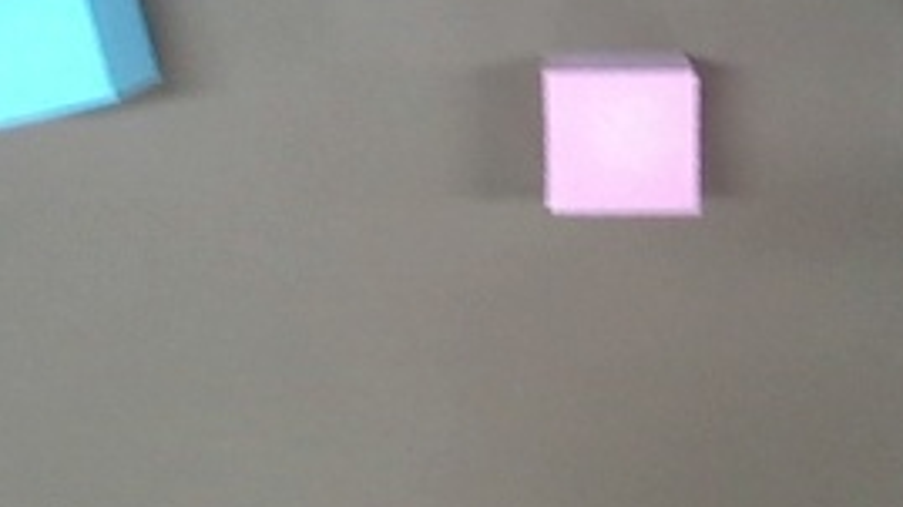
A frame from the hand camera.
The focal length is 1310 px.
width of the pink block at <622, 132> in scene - 6.9 centimetres
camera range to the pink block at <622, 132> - 54.4 centimetres
